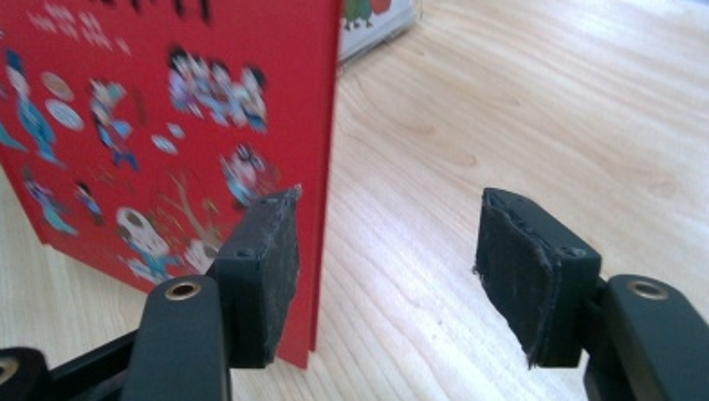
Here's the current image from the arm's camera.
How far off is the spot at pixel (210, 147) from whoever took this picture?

Somewhere near 15.1 cm.

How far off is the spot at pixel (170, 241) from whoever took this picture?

Somewhere near 19.7 cm.

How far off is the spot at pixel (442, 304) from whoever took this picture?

Somewhere near 21.0 cm.

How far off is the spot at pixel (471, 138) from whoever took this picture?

Somewhere near 27.4 cm.

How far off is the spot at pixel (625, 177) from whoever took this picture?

Somewhere near 23.4 cm.

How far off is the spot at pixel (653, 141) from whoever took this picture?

Somewhere near 24.5 cm.

